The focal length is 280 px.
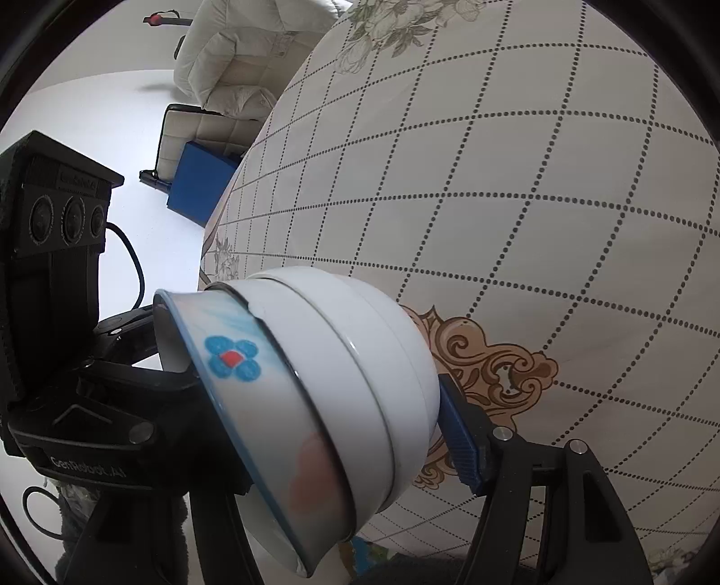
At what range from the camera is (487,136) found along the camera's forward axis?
0.14m

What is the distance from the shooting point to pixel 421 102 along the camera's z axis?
166 mm

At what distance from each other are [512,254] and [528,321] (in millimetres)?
44

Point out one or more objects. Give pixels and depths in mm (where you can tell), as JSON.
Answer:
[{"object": "blue box", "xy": [203, 185], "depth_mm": 879}, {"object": "brown ornament", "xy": [500, 365], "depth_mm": 172}, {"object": "white cushioned seat", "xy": [234, 59]}]

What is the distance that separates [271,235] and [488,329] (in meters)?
0.30

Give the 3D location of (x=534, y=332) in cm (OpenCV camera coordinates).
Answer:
(11.3, 1.8, 15.1)

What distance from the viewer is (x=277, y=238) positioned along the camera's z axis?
0.35m

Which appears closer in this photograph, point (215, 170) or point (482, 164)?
point (482, 164)

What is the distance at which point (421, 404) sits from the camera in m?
0.09

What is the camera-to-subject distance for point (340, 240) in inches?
10.28

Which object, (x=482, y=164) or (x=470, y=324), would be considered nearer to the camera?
(x=482, y=164)

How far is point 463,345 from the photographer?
0.628ft

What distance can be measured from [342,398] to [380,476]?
2.9 centimetres

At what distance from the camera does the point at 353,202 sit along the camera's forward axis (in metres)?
0.24

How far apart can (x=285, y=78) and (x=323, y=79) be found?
670 millimetres

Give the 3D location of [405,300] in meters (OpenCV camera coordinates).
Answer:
(0.039, -0.004, 0.221)

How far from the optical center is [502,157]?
140mm

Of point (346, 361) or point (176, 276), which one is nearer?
point (346, 361)
